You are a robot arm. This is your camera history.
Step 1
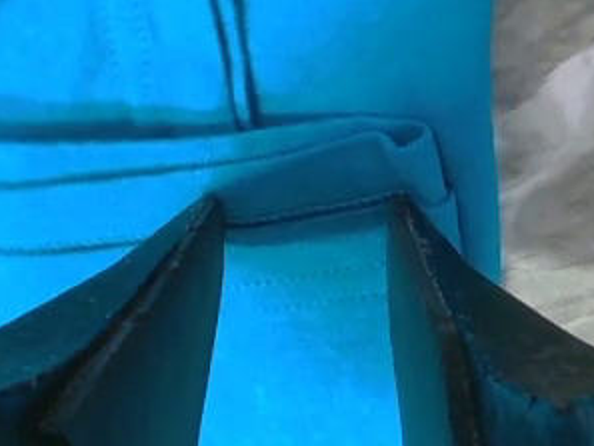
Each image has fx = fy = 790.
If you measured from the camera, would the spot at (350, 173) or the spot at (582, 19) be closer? the spot at (582, 19)
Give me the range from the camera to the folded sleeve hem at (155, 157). about 163 millimetres
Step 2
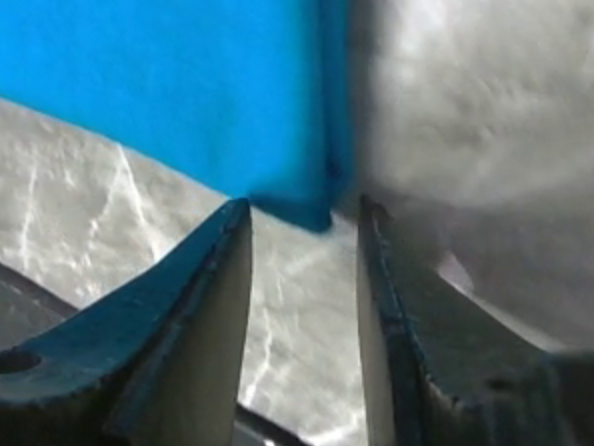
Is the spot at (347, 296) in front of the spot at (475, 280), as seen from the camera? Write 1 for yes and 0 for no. 0
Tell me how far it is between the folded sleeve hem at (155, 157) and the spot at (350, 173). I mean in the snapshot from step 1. about 42 millimetres
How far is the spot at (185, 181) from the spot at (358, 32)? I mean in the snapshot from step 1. about 49 millimetres
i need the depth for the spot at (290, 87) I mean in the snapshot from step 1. about 145 millimetres
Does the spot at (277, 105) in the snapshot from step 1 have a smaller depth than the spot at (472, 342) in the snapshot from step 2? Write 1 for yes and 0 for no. 0
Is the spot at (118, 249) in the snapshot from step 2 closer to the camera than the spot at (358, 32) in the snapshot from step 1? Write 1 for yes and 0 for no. 0
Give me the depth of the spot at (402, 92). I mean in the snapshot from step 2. about 131 millimetres
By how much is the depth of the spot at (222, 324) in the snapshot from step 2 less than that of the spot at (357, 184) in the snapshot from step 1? 32 millimetres
